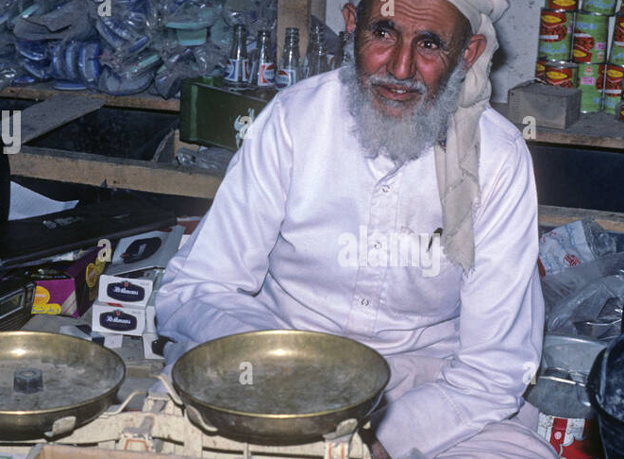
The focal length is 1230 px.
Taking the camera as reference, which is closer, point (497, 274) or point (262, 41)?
point (497, 274)

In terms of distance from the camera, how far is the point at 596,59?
4.92 m

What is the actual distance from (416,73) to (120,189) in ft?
6.90

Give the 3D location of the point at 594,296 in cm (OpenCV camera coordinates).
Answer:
(86, 20, 368)

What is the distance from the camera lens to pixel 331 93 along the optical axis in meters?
3.00

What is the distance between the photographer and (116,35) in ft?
16.5

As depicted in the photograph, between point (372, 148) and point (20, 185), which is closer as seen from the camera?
point (372, 148)

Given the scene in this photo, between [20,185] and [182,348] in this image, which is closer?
[182,348]

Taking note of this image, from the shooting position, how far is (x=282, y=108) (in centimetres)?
302

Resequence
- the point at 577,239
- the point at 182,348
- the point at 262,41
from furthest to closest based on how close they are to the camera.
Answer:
the point at 262,41
the point at 577,239
the point at 182,348

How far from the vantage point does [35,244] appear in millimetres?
4067

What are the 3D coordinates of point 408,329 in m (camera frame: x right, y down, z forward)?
(0.24, 0.24, 3.00)

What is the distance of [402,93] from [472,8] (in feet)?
0.83

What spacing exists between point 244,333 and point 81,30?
10.3 feet

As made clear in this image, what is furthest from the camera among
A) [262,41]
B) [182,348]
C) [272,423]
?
[262,41]

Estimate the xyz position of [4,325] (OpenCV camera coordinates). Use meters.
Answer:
(-0.97, 0.30, 3.94)

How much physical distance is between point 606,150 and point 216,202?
2.23 m

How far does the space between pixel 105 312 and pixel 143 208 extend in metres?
0.62

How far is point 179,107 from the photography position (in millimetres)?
4855

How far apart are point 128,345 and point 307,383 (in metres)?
1.88

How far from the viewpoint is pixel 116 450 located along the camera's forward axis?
6.31ft

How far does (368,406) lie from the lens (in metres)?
1.99

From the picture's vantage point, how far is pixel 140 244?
4.17 metres
